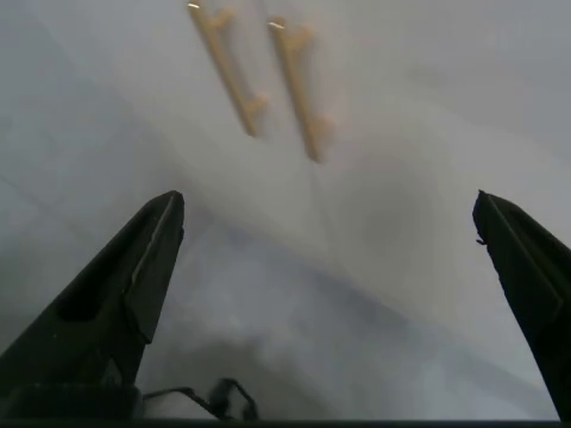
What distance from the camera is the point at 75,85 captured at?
61.7cm

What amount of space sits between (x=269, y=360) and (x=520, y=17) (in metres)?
0.788

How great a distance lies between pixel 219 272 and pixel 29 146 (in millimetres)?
499

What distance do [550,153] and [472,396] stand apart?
24.07 inches

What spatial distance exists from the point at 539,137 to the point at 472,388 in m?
0.623

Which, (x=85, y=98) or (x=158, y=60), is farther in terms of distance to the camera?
(x=85, y=98)

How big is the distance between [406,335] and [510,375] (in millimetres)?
200

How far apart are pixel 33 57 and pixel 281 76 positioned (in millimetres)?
426

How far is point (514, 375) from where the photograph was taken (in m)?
0.705

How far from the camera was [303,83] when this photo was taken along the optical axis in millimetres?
340

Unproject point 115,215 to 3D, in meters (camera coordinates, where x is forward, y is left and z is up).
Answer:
(0.822, 0.349, -0.003)

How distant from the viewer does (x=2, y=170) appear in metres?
0.603

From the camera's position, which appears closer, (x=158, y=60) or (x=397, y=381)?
(x=158, y=60)

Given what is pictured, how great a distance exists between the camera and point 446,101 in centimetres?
27.6

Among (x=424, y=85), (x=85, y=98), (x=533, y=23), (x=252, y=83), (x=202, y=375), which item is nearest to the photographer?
(x=533, y=23)

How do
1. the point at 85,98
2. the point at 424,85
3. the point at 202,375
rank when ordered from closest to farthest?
the point at 424,85
the point at 85,98
the point at 202,375

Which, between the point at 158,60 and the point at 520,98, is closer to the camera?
the point at 520,98

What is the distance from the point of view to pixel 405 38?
25.1 cm

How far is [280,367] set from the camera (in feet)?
2.733

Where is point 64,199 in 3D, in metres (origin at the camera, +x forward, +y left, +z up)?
(0.708, 0.391, 0.027)

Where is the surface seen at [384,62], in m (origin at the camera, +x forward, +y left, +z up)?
(0.275, -0.071, 0.109)

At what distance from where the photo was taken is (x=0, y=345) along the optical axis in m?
0.744

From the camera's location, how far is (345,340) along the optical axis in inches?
32.38
